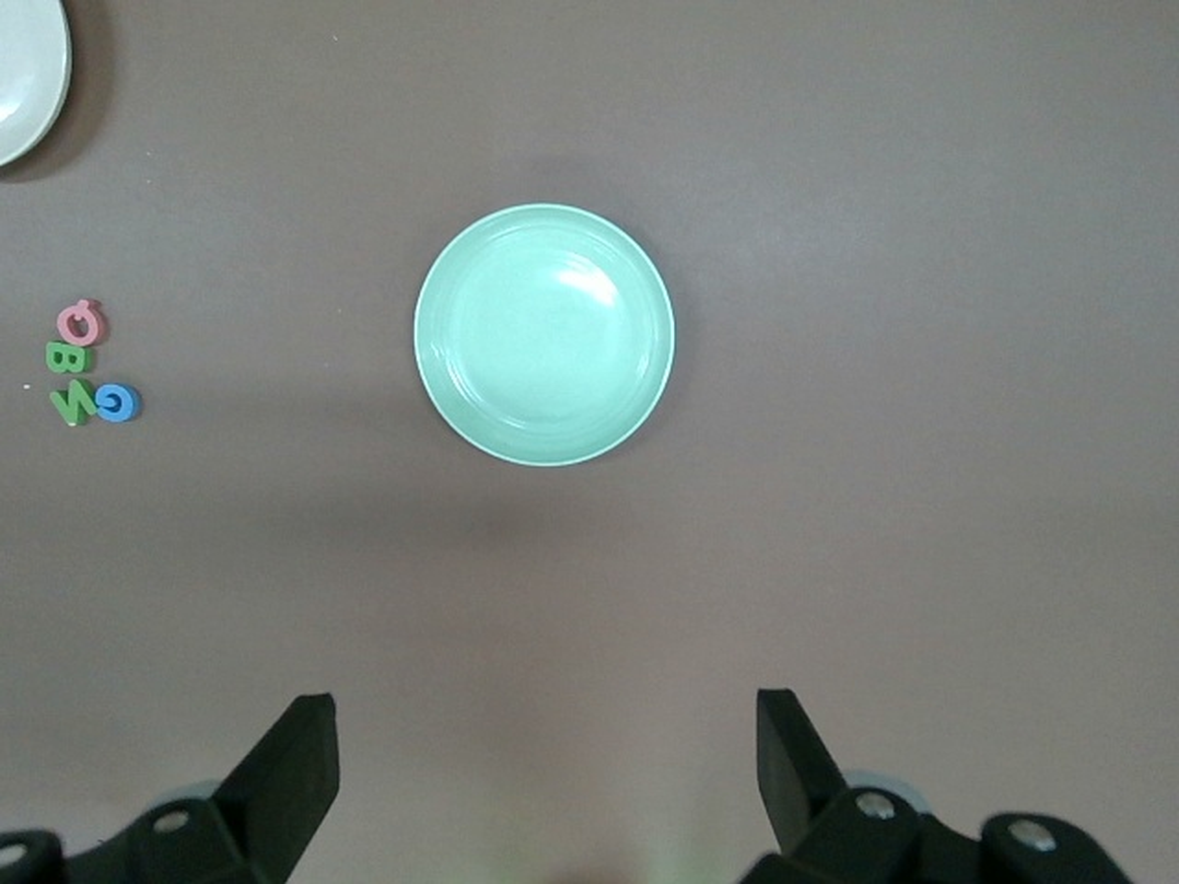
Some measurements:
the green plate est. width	199 mm
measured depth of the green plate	562 mm
